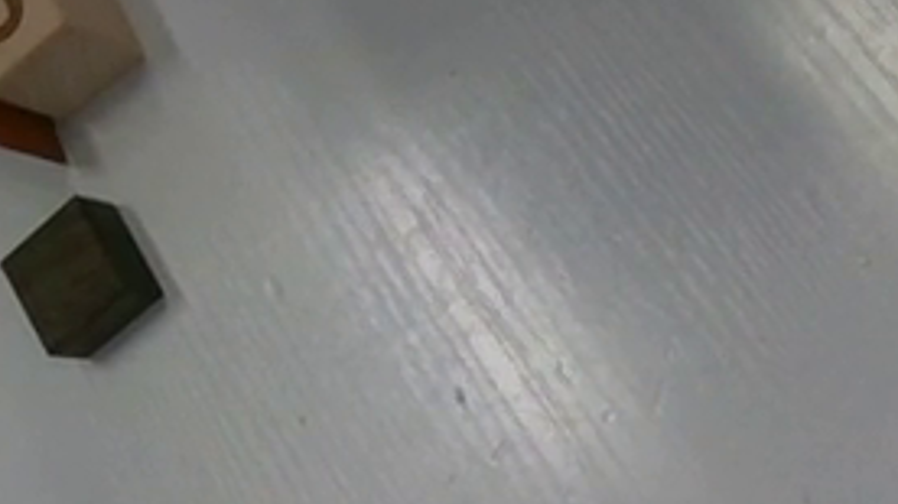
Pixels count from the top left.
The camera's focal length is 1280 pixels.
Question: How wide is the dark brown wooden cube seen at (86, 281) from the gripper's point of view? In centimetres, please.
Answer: 3.2 cm.

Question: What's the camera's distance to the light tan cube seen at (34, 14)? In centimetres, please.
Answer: 30.1 cm.

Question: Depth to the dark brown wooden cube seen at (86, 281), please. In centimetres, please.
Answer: 31.5 cm.

